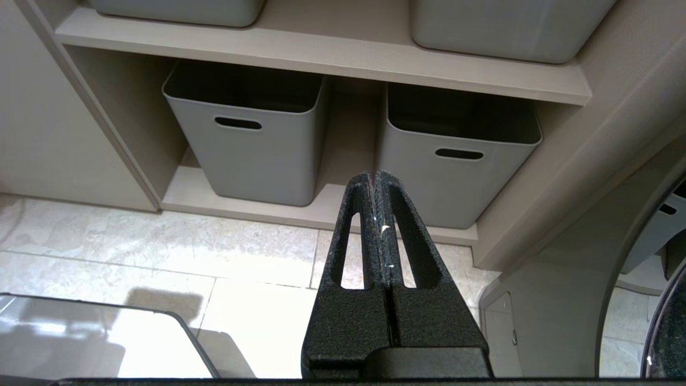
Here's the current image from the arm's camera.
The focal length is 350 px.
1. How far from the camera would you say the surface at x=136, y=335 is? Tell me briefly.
Around 16.9 inches.
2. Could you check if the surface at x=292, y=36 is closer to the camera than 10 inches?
No.
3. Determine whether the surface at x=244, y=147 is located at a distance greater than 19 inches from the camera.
Yes.
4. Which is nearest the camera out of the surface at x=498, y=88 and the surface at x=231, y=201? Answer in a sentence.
The surface at x=498, y=88 is the nearer one.
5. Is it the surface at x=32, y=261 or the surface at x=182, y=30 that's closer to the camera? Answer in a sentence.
The closer one is the surface at x=182, y=30.
